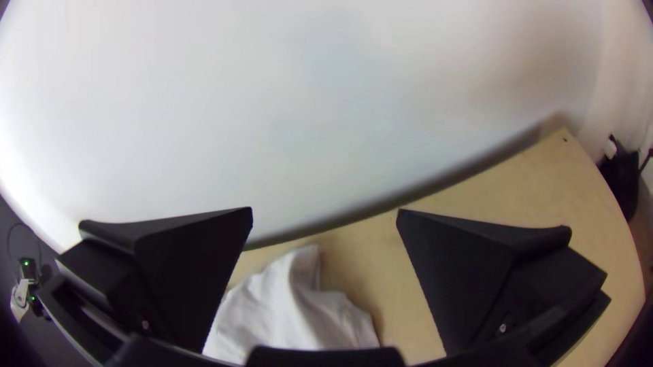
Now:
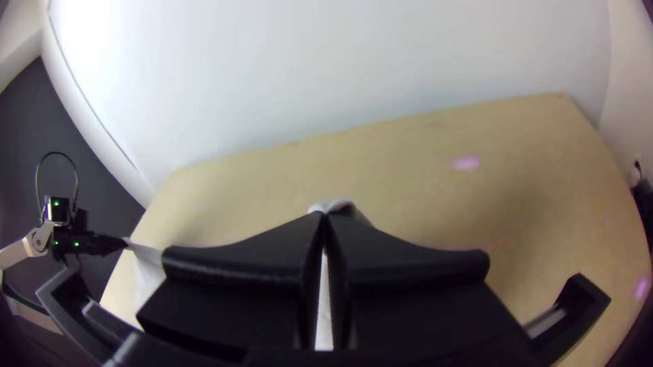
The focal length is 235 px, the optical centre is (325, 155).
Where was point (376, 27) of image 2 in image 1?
[278, 101]
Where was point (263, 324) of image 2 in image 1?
on the gripper
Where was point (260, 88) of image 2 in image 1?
[148, 203]
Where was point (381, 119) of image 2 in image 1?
[316, 217]
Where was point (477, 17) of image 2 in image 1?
[463, 47]
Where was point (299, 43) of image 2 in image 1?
[167, 148]
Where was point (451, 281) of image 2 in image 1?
on the gripper
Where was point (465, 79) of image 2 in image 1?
[437, 145]
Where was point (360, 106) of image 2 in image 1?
[282, 210]
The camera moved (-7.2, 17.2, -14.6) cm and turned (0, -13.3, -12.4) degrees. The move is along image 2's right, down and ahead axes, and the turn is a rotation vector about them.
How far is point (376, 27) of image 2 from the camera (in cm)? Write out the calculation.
Match in image 1: (278, 101)
Lens distortion: too large to triangulate
Depth by eye: about 36.0 cm
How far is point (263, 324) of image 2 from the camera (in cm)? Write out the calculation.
Match in image 1: it moves with the camera, so can't triangulate
Depth by eye: about 3.0 cm
